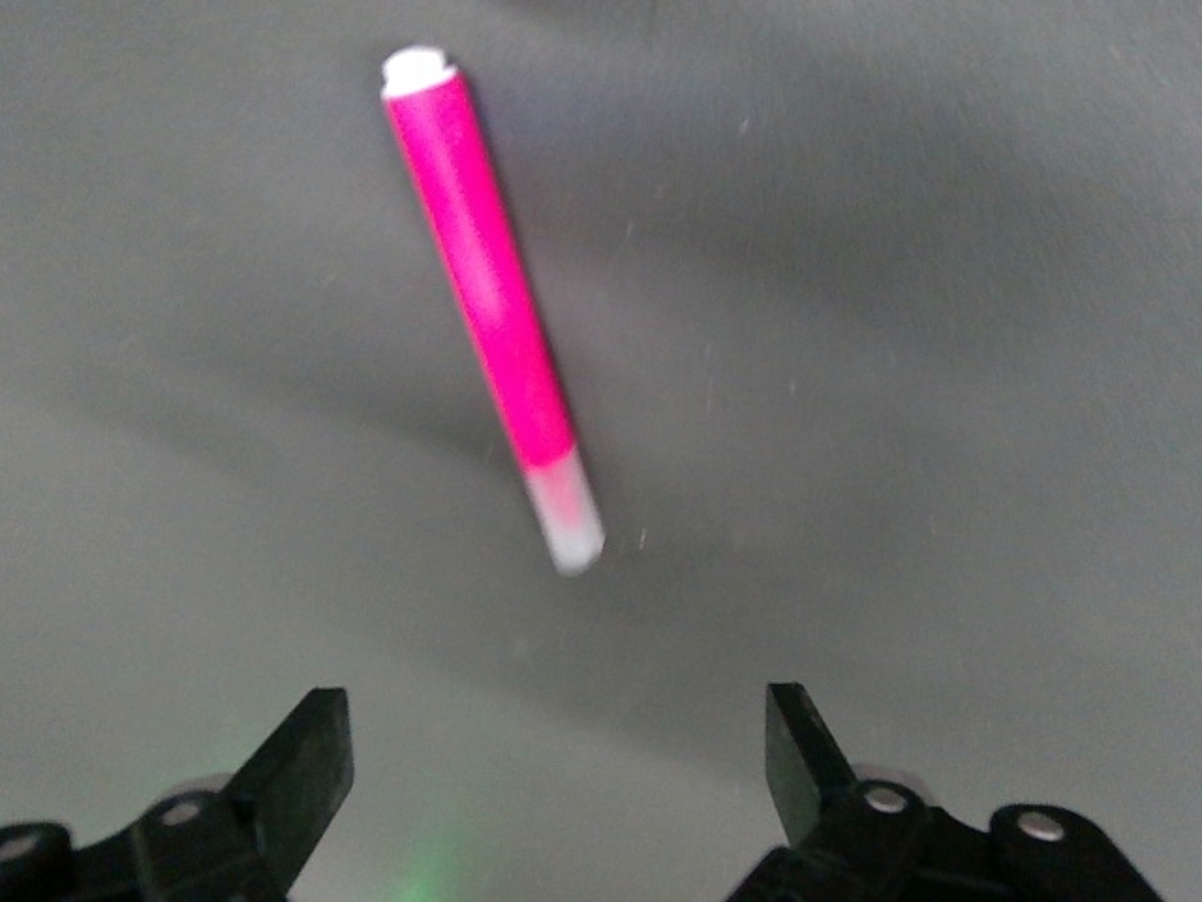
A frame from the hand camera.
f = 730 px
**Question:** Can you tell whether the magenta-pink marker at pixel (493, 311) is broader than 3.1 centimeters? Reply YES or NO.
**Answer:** NO.

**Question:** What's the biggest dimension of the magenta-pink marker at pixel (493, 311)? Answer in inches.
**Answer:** 5.6 inches.

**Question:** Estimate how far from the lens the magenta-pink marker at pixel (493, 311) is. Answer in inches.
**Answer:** 6.6 inches.

